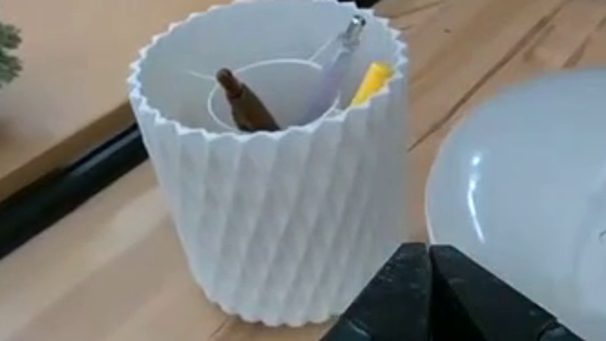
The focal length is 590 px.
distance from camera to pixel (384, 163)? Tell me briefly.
Its depth is about 24.3 cm.
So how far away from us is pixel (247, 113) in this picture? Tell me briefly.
Approximately 24.1 cm.
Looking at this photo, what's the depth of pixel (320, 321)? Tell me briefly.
I'd estimate 29.4 cm.
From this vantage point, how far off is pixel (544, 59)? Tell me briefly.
Looks like 45.0 cm.
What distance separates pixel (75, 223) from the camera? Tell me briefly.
It's about 37.1 cm away.
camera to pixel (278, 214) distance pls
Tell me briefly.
I'd say 24.2 cm.
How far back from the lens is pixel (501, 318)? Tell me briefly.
Looks like 7.2 cm.
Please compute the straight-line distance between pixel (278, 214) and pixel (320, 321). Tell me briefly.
Somewhere around 8.0 cm.
